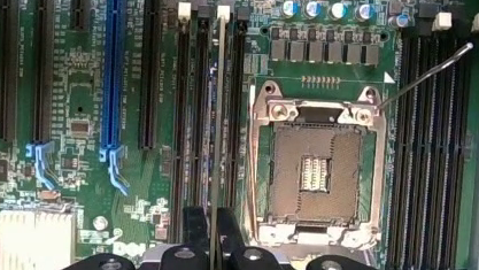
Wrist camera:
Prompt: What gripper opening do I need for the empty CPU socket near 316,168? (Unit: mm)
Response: Around 48 millimeters

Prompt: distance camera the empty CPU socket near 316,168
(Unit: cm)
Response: Around 25.5 centimeters

